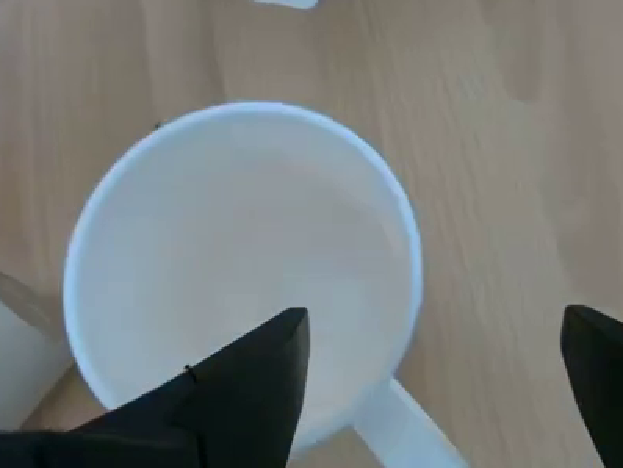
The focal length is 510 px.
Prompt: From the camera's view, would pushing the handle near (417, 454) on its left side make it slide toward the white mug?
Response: No.

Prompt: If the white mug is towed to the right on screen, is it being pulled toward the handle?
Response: Yes.

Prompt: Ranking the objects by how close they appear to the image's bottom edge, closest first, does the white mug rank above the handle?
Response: No.

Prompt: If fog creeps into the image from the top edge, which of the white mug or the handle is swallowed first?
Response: The white mug.

